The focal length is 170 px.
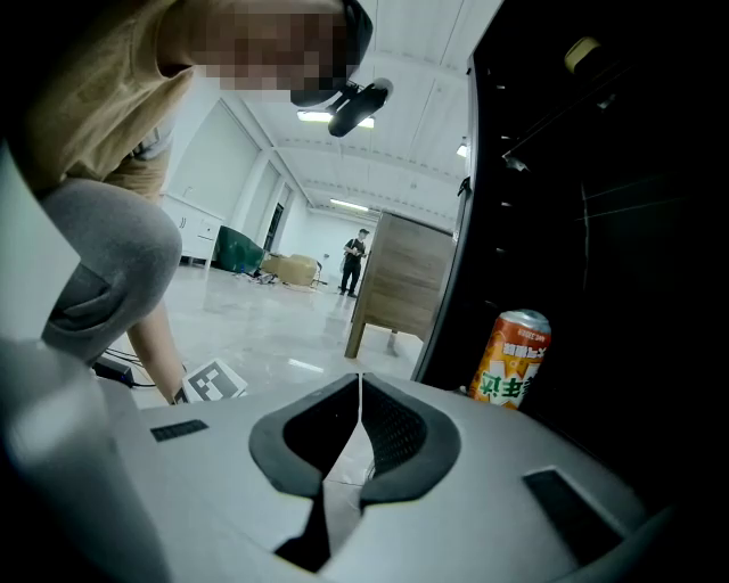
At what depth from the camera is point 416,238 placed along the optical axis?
80.7 cm

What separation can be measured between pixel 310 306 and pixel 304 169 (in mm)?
4130

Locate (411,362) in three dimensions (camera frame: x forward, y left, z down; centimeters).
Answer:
(95.0, -27.8, 44.0)

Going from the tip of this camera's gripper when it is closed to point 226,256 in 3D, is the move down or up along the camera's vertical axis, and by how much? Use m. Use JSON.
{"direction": "up", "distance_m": 0.587}

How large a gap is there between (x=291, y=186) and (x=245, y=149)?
75.35 inches

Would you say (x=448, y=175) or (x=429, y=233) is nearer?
(x=429, y=233)

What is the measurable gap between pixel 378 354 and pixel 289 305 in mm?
1050

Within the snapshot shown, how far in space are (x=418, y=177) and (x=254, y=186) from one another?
11.596 ft

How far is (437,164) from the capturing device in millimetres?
2702

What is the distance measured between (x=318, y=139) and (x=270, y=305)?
345.4 cm

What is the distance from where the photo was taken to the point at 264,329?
0.878 m

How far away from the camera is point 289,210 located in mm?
4644

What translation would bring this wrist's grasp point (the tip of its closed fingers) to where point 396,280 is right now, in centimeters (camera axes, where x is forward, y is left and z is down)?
(70.6, -16.1, -9.0)

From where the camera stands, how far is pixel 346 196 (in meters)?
4.625

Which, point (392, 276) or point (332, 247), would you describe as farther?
point (332, 247)

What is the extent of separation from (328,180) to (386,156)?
2.112 metres

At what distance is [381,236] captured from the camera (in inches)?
31.67

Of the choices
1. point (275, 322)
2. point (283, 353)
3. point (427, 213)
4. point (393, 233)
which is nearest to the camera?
point (283, 353)

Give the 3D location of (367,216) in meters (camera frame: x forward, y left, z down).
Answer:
(4.957, -0.077, -2.167)

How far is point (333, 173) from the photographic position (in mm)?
3950

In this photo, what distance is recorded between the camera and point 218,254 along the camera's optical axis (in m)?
2.386

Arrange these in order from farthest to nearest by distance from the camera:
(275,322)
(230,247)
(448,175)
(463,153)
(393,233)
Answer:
(448,175) → (230,247) → (463,153) → (275,322) → (393,233)

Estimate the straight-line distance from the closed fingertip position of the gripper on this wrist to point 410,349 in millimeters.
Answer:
1204

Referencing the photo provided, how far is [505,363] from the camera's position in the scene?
5.11 inches

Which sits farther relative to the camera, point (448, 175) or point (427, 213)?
point (427, 213)

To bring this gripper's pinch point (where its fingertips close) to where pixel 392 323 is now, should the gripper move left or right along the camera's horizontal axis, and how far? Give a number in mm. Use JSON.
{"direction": "right", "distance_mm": 142}

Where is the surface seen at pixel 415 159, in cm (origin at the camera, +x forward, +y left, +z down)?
(279.1, -97.3, -248.8)
